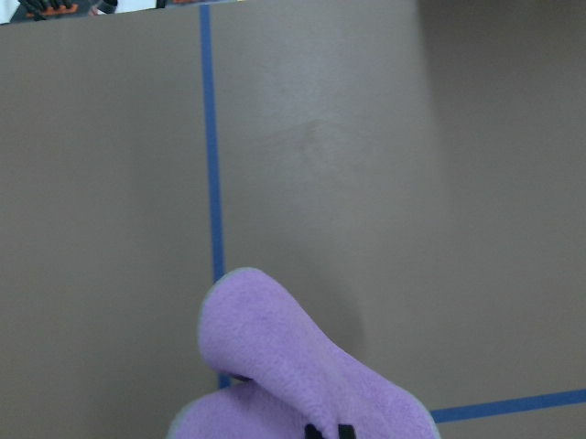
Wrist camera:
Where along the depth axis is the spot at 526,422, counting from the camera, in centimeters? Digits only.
33
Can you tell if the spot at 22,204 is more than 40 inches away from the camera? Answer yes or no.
No.
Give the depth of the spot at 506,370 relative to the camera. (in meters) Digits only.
0.34
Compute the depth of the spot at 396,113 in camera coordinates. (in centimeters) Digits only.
39
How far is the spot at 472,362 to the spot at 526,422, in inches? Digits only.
2
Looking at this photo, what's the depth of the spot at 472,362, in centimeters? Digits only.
34
